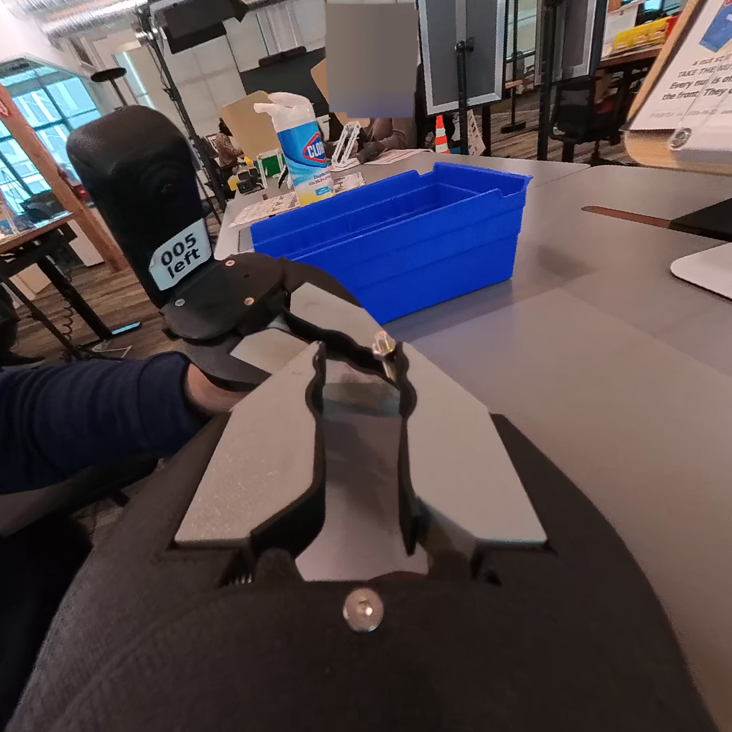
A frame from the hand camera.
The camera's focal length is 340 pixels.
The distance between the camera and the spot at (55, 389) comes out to 12 inches.
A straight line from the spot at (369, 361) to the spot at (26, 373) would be 14 inches long.
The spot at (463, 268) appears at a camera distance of 14 inches.
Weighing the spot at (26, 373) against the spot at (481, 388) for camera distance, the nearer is the spot at (481, 388).
